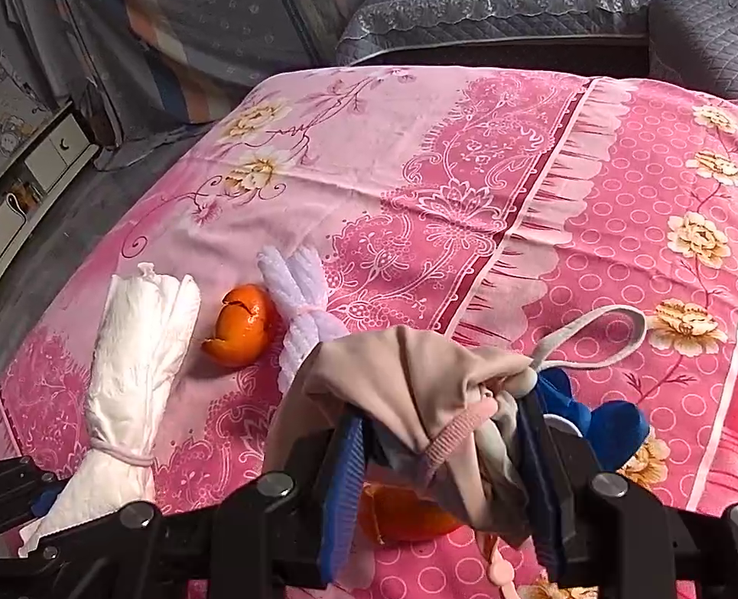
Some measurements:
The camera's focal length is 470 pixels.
**What's the z-distance of pixel [320, 30] from the camera?**
I'd estimate 180.7 centimetres.

**How much is the distance from pixel [466, 307] to pixel [249, 501]?**
roughly 25.3 centimetres

**Along the viewing direction, how far away is pixel [709, 115]?**
Pixel [709, 115] sits about 33.2 centimetres away.

